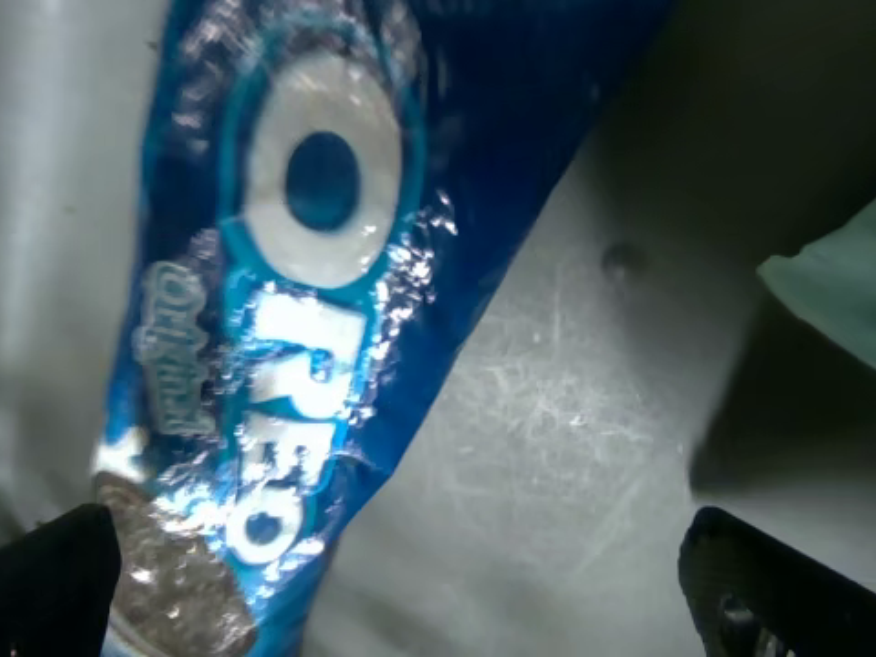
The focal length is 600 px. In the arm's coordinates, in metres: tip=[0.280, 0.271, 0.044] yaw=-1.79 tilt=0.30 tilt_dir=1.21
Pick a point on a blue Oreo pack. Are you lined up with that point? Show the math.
Blue Oreo pack: pixel (367, 125)
Going straight down, the gripper lands at: (426, 452)
Error right in the image ≈ -0.003 m
Error up in the image ≈ 0.063 m
Image right, in the arm's axes = (cos(yaw), sin(yaw)) = (cos(-1.79), sin(-1.79)) = (-0.217, -0.976)
Image up, in the arm's axes = (-sin(yaw), cos(yaw)) = (0.976, -0.217)
Move = error right × image right + error up × image up = -0.003 × (-0.217, -0.976) + 0.063 × (0.976, -0.217) = (0.062, -0.011) m
Goal = tip + move = (0.280, 0.271) + (0.062, -0.011) = (0.342, 0.260) m
Distance to move = √(0.062² + (-0.011)²) = 0.063 m
Lined up (within 0.02 m)? 0.063 ≥ 0.02, so no
